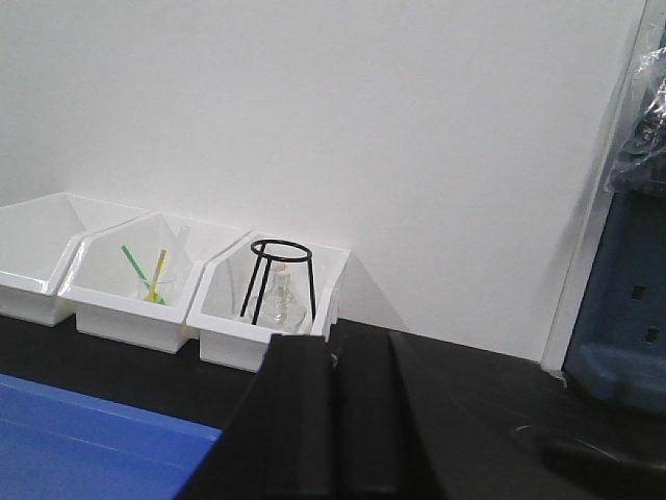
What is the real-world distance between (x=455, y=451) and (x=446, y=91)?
2.276 ft

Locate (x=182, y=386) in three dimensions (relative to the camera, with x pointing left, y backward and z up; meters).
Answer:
(0.160, -0.561, -0.167)

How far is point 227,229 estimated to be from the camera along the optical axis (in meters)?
0.80

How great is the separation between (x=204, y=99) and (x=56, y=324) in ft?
1.21

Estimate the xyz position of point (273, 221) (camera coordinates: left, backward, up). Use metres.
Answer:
(0.088, -0.792, 0.018)

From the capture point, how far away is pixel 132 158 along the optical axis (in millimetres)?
804

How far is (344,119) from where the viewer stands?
2.428 feet

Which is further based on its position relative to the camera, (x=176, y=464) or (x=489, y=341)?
(x=489, y=341)

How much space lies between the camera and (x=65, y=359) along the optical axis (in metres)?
0.58

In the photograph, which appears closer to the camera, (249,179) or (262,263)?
(262,263)

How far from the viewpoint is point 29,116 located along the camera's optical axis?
814 mm

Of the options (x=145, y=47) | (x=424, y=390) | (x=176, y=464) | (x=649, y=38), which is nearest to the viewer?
(x=424, y=390)

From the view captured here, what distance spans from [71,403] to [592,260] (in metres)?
0.66

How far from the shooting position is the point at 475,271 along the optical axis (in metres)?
0.76

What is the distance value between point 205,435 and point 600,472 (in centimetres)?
42.9

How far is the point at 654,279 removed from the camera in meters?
0.69

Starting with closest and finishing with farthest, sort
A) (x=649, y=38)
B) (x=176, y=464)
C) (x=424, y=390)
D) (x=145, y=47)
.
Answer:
(x=424, y=390) < (x=176, y=464) < (x=649, y=38) < (x=145, y=47)

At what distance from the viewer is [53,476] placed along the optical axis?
413 mm

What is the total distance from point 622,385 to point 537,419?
12.6 cm

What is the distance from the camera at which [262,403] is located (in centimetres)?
8.7

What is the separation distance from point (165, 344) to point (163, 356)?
0.01 meters

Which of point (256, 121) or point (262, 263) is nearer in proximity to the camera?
point (262, 263)

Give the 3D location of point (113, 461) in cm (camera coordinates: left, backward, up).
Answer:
(18.2, -43.7, -19.3)
